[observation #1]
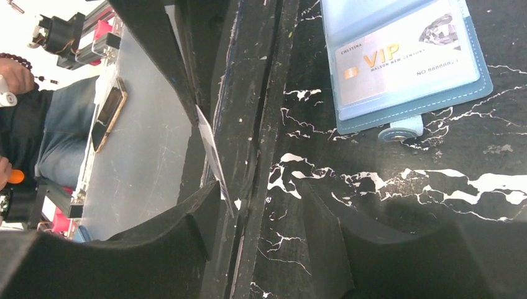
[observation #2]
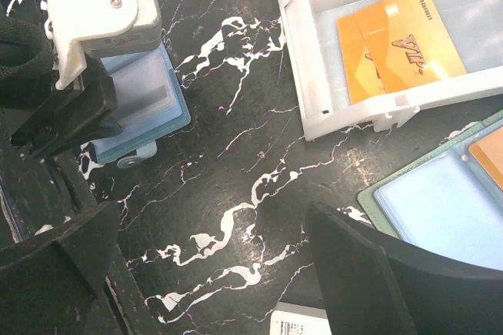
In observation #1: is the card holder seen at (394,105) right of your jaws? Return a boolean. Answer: true
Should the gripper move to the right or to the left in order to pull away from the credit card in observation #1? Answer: left
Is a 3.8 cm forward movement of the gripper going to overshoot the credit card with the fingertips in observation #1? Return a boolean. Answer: false
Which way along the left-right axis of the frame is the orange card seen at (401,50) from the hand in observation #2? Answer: right
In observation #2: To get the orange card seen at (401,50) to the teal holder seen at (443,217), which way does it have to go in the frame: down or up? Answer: down
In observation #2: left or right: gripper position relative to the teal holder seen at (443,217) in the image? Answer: left
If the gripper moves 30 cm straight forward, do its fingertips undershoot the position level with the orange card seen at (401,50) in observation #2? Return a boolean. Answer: false
